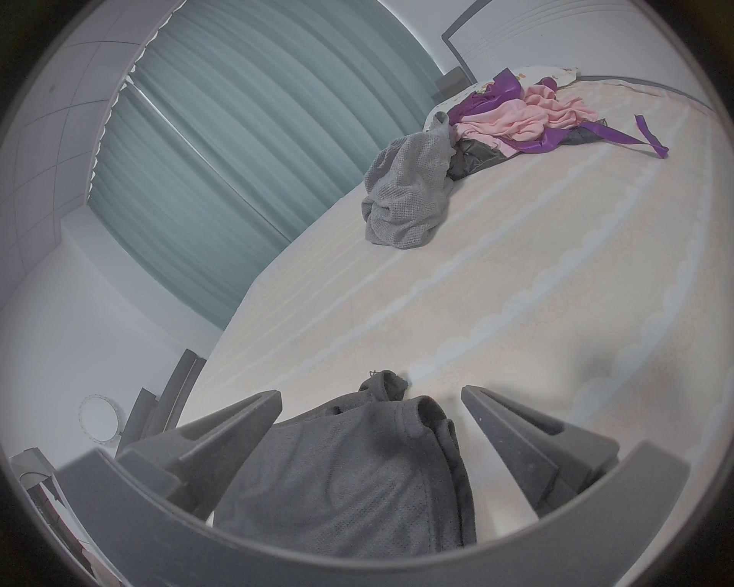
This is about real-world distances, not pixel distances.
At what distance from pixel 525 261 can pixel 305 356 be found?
0.265 metres

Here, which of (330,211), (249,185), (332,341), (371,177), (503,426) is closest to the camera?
(503,426)

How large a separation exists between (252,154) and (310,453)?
168.9cm

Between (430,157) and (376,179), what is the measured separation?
85mm

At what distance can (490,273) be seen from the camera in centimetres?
15.0

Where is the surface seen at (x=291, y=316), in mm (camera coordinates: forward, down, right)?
(378, 46, -148)

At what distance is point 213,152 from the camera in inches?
41.14

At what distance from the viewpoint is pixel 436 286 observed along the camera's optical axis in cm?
18.4

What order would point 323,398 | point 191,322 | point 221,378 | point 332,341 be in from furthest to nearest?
point 191,322 > point 221,378 > point 332,341 > point 323,398

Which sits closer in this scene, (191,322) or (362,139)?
(362,139)

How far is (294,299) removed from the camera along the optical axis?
1.418ft

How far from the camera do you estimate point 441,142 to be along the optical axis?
0.768 feet

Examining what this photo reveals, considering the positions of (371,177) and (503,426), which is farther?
(371,177)

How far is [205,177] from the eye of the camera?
114.3cm

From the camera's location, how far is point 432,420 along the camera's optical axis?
10.0cm

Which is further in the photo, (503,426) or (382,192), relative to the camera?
(382,192)

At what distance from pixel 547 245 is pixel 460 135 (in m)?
0.297

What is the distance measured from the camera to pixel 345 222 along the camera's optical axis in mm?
586

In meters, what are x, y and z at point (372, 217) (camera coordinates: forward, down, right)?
(0.270, -0.108, 0.009)

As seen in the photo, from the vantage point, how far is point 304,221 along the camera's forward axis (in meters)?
1.456

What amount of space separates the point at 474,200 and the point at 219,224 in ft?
6.137

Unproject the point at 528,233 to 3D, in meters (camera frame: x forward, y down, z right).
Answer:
(0.143, -0.054, 0.146)

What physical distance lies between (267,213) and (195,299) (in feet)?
4.726
